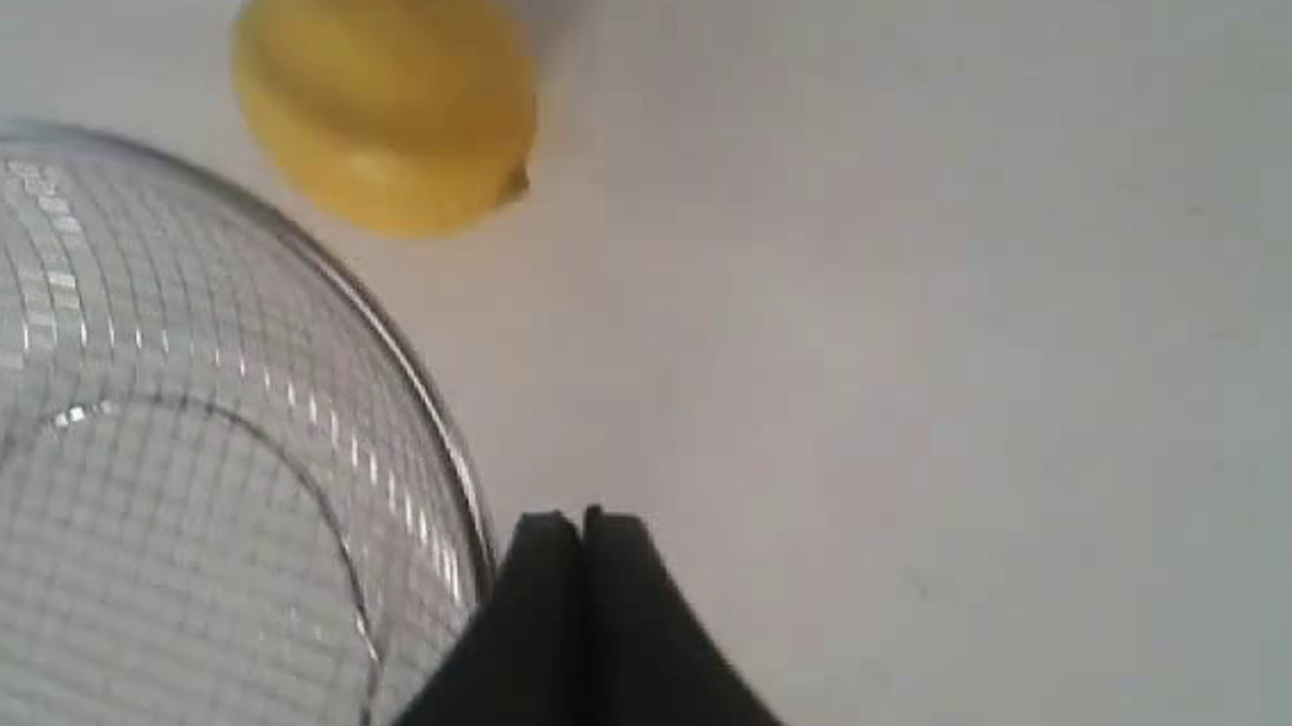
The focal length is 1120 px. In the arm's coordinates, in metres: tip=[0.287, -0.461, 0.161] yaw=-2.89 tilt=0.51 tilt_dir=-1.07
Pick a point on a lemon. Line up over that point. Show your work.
Lemon: pixel (383, 76)
Spot straight below the gripper: (652, 521)
Gap right in the picture ≈ -0.046 m
Gap up in the picture ≈ 0.083 m
Picture right, in the arm's axes = (cos(yaw), sin(yaw)) = (cos(-2.89), sin(-2.89)) = (-0.969, -0.249)
Picture up, in the arm's axes = (-sin(yaw), cos(yaw)) = (0.249, -0.969)
Move = gap right × picture right + gap up × picture up = -0.046 × (-0.969, -0.249) + 0.083 × (0.249, -0.969) = (0.065, -0.069) m
Goal = tip + move = (0.287, -0.461) + (0.065, -0.069) = (0.352, -0.530) m
Distance to move = √(0.065² + (-0.069)²) = 0.095 m
Lined up already (within 0.02 m)? 0.095 ≥ 0.02, so no
